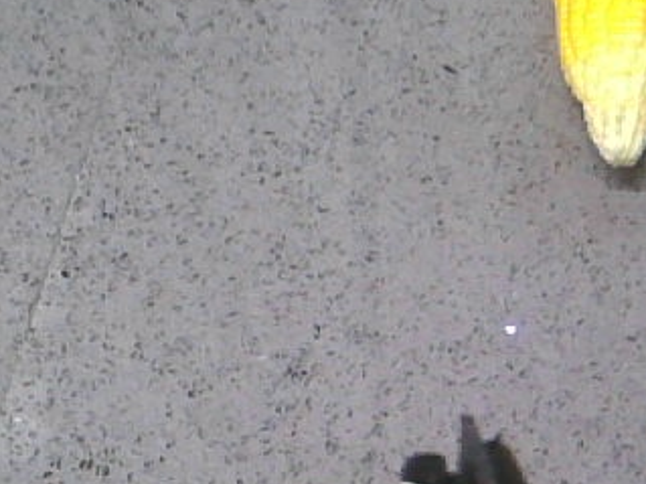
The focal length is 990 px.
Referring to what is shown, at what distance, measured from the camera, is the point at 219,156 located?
1.161 feet

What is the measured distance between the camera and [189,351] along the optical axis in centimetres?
31.3

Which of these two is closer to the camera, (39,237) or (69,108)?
(39,237)

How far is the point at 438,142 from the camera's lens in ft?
1.152

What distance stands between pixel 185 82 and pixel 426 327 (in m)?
0.134

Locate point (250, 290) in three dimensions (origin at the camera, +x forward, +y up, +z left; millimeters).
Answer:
(324, -16, 23)

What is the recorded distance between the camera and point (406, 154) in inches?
13.74

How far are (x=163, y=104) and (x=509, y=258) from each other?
0.138 m

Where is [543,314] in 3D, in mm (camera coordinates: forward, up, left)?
(310, -23, -70)

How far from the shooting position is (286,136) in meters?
0.357

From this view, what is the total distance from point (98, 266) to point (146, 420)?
58 millimetres

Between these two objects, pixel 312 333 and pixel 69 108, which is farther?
pixel 69 108

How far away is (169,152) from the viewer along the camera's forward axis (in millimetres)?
357

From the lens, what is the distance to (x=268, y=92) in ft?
1.211

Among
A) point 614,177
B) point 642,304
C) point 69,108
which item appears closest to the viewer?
point 642,304

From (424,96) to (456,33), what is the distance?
34 millimetres

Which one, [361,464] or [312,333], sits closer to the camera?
[361,464]

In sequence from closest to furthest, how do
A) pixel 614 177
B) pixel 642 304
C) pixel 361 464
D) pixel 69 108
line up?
pixel 361 464 → pixel 642 304 → pixel 614 177 → pixel 69 108

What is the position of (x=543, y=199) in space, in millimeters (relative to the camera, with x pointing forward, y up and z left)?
(334, 15, -75)

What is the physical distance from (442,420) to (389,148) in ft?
0.341

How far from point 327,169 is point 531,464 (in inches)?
4.93

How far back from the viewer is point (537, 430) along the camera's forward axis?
289 millimetres

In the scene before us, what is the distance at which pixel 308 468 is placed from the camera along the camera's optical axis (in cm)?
29.0
